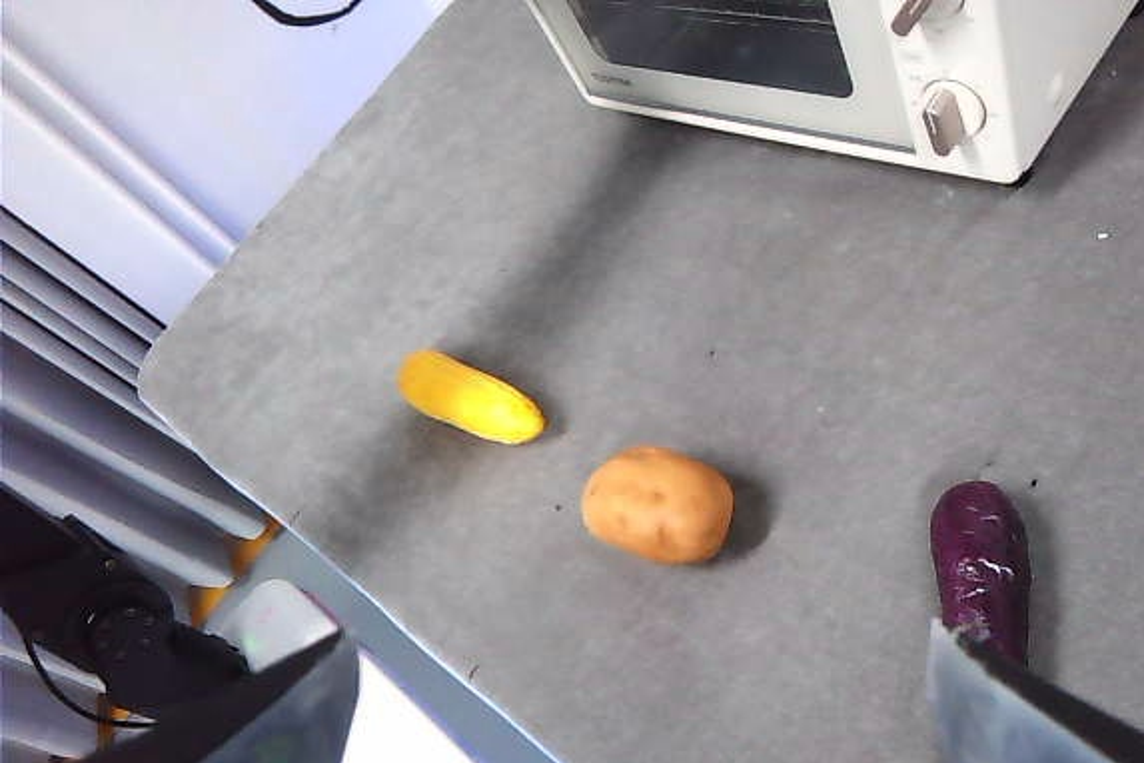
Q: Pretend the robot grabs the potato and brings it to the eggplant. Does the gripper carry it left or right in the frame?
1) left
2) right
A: 2)
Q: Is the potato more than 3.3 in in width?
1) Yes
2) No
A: 2)
